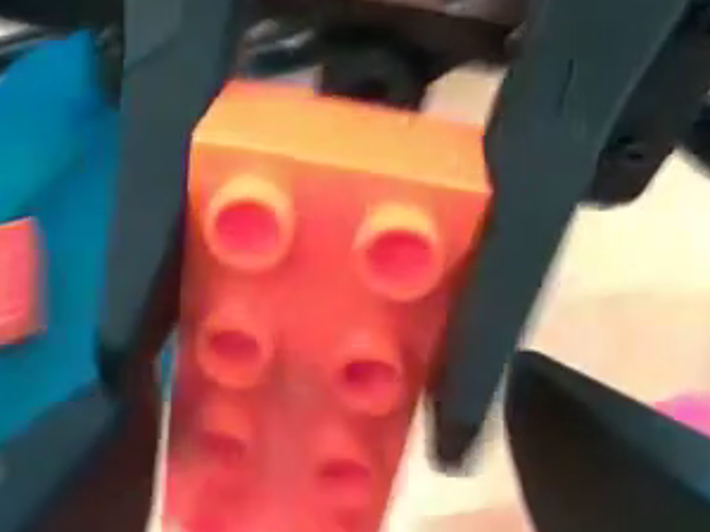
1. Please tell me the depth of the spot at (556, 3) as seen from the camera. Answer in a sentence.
Its depth is about 9.7 cm.
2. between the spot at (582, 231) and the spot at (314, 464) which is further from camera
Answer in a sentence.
The spot at (582, 231) is further away.
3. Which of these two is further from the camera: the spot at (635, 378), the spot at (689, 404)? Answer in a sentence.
I think the spot at (635, 378).
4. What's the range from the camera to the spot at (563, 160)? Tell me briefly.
8.9 cm.
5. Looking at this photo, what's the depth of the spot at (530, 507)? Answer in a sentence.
The spot at (530, 507) sits about 10.1 cm away.
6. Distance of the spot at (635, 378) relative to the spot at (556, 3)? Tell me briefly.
Roughly 27.5 cm.
